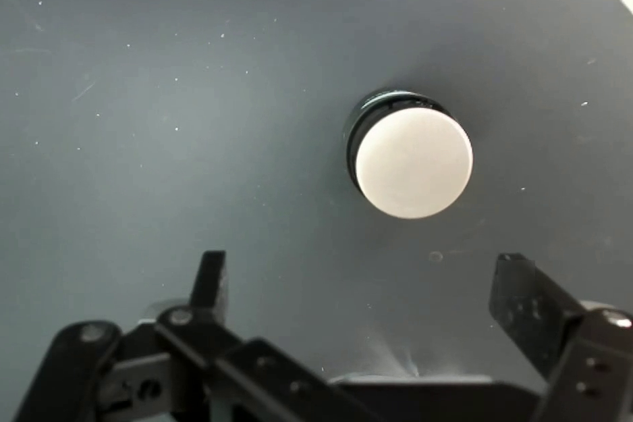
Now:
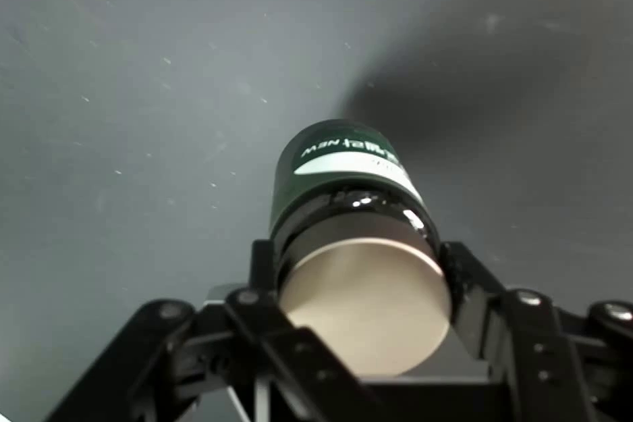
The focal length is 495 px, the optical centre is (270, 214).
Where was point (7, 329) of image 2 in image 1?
out of view
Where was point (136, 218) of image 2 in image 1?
[0, 160]
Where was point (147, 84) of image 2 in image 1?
[16, 23]
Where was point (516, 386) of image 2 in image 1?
on the gripper
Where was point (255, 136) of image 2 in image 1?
[117, 79]
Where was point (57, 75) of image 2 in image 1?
out of view
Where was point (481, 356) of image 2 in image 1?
on the gripper
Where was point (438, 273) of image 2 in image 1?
moved
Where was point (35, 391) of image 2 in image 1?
out of view
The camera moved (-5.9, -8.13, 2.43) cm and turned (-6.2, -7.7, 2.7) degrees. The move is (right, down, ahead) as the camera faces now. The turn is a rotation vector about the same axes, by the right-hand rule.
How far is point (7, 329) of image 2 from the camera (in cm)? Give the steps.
Match in image 1: out of view, so can't triangulate
Depth: about 47.7 cm
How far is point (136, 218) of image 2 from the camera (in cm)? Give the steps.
Match in image 1: (0, 160)
Lens distortion: small
Without the rotation = (0, 160) rotated by (6.2, 7.7, -2.7) degrees = (74, 121)
Parallax in y = 121 - 218 = -97 px
Pixels from centre = 121 - 214 = -93 px
Depth = (focal length * move down - pixels from centre * move ahead) / parallax = (495 * (-8.13) - (-93) * 2.43) / (-97) = (-4024.35 - (-225.99)) / (-97) = -3798.36 / (-97) = 39.2 cm
